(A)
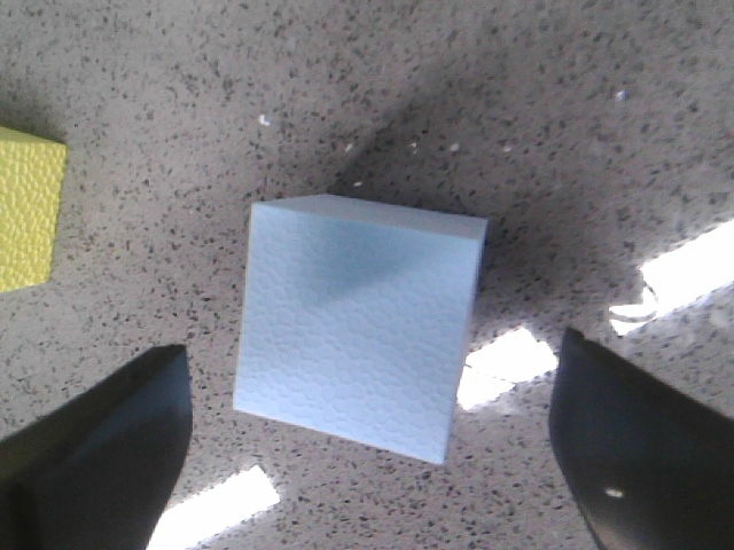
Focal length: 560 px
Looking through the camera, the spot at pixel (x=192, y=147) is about 22 cm away.
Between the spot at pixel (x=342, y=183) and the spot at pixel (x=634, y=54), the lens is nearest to the spot at pixel (x=634, y=54).
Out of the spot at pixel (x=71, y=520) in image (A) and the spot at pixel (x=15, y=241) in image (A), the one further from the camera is the spot at pixel (x=15, y=241) in image (A).
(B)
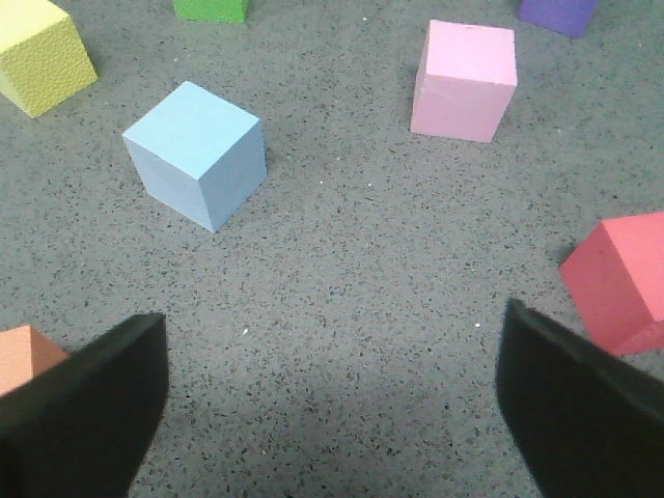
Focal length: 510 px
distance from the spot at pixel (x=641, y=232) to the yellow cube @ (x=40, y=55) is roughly 41 cm
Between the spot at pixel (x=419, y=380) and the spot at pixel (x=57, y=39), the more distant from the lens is the spot at pixel (x=57, y=39).
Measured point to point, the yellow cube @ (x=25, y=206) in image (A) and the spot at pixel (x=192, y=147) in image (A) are 7 cm apart.
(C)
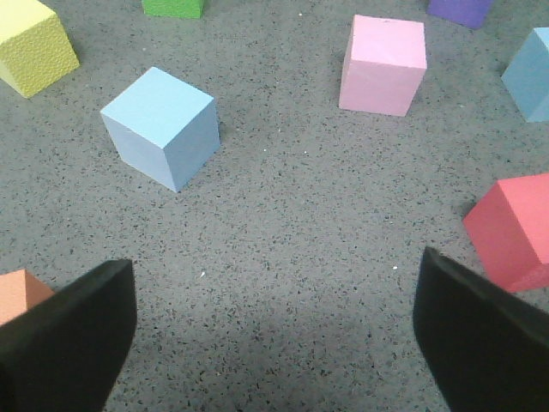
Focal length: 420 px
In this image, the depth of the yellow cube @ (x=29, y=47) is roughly 36 cm.
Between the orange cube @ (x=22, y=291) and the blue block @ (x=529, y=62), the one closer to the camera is the orange cube.
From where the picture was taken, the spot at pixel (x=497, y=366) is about 7 cm away.
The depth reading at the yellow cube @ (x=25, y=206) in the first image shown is 22 cm.
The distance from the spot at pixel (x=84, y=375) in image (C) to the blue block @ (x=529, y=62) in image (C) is 43 cm.
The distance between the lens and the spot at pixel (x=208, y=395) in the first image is 23 cm.
